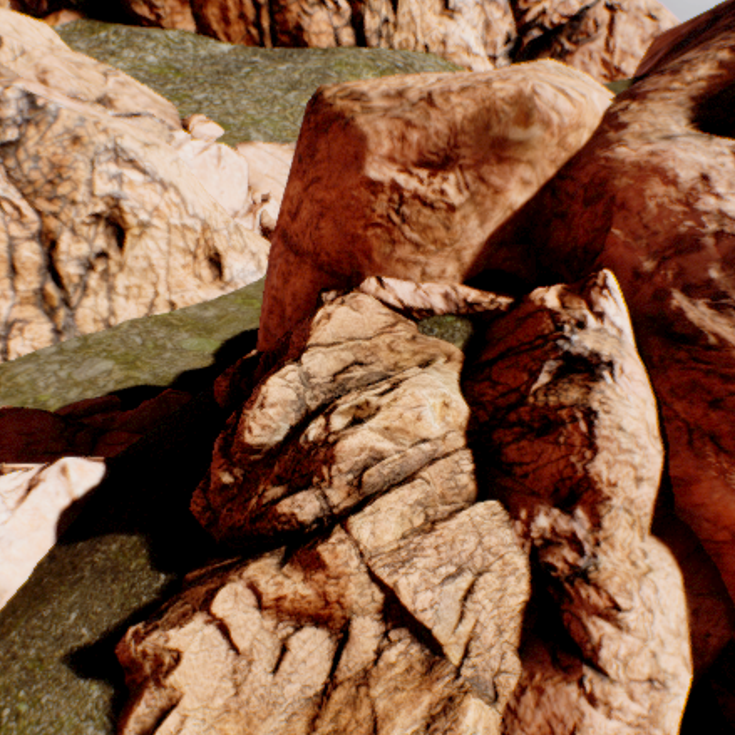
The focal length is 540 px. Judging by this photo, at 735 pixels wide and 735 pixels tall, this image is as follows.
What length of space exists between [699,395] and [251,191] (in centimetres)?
2621

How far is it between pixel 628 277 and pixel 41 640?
25.9 ft

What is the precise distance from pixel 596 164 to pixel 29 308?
697 inches

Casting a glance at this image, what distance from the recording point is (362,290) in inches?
286

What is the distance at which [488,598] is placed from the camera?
17.6 feet

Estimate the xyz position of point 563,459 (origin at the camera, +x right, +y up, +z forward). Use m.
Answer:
(2.00, -0.97, 5.59)

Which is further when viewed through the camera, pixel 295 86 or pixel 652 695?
pixel 295 86

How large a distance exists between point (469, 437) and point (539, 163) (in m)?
3.69

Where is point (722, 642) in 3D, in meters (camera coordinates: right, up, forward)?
(3.51, -2.74, 5.38)

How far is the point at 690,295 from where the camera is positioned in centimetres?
612

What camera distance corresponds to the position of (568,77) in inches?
300

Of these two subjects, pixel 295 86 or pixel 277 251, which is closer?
pixel 277 251

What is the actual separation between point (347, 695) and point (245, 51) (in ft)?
189

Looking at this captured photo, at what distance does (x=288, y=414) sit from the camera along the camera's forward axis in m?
5.79

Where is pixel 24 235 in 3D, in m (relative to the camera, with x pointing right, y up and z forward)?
(-11.32, 4.31, 17.28)

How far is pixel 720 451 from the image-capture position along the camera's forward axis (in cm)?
567

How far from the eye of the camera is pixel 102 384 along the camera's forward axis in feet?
53.6

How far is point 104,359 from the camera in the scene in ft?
57.4

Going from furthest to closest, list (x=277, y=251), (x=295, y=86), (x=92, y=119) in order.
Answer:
(x=295, y=86) > (x=92, y=119) > (x=277, y=251)

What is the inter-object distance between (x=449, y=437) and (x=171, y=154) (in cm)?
2064

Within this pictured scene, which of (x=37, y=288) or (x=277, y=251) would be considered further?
(x=37, y=288)

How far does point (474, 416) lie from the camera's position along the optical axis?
6.23 m

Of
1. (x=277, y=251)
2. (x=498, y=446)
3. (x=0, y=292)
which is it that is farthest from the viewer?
(x=0, y=292)
